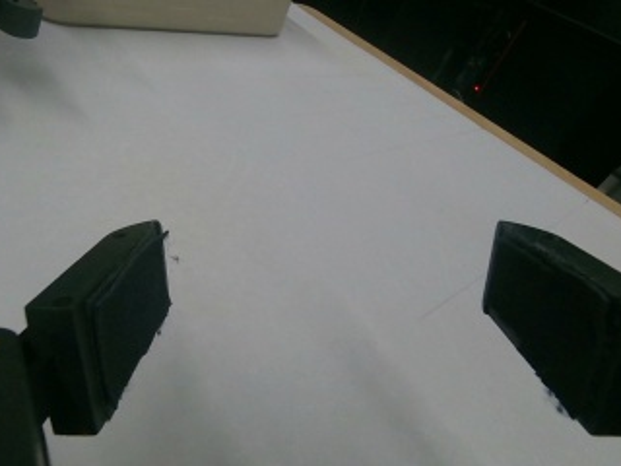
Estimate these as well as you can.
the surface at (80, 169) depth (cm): 20.9
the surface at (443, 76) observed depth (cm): 183.1
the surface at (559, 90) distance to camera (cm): 154.8
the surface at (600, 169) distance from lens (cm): 145.1
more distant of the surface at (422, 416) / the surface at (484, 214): surface at (484, 214)
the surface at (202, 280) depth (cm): 18.3
